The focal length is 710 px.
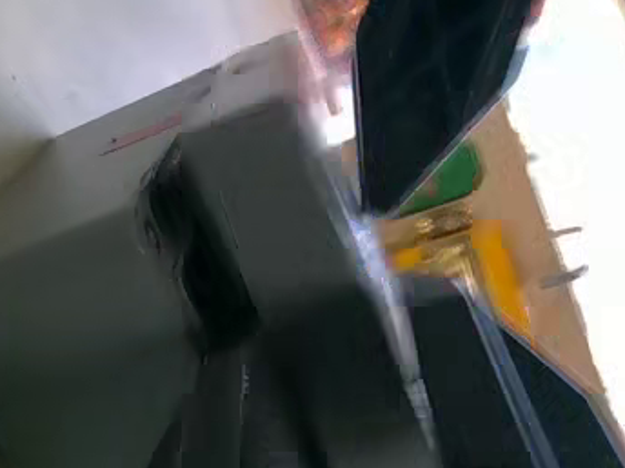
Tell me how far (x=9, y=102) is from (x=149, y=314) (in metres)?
0.072

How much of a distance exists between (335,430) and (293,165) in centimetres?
3.8

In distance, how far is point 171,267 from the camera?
9.1cm

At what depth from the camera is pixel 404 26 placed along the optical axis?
0.388 feet

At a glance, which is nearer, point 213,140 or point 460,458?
point 460,458

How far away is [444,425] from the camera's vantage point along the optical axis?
67 millimetres

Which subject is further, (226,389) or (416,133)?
(416,133)

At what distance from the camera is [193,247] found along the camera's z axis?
9.3 centimetres

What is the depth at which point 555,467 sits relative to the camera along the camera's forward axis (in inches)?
2.47

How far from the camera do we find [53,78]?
0.162 metres

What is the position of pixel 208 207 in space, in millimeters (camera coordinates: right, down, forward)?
(-14, -3, 92)

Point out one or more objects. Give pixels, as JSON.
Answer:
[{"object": "box", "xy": [49, 341]}]

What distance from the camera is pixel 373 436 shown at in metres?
0.100

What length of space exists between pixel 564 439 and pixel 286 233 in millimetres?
41

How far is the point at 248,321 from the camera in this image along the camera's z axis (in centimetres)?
9.4

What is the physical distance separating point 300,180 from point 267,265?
12 millimetres

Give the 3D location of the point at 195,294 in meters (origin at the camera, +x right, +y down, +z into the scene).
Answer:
(-0.016, 0.008, 0.093)
